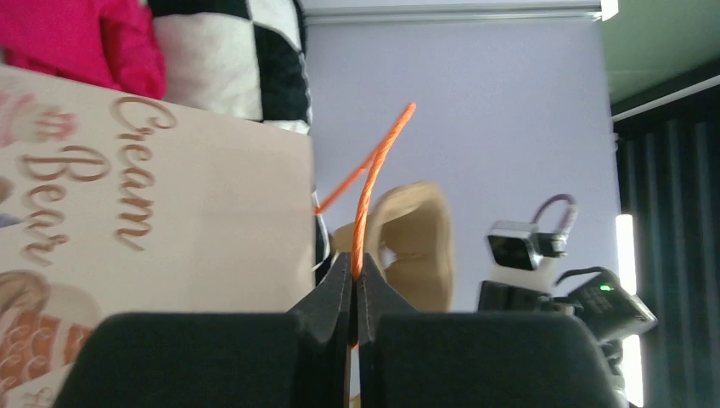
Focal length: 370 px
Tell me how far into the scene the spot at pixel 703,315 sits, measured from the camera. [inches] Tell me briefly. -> 73.7in or so.
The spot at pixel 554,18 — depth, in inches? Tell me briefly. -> The spot at pixel 554,18 sits about 34.6in away.
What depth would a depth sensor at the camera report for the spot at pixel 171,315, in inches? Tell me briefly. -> 1.4in, roughly.
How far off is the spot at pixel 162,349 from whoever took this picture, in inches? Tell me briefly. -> The spot at pixel 162,349 sits about 1.3in away.
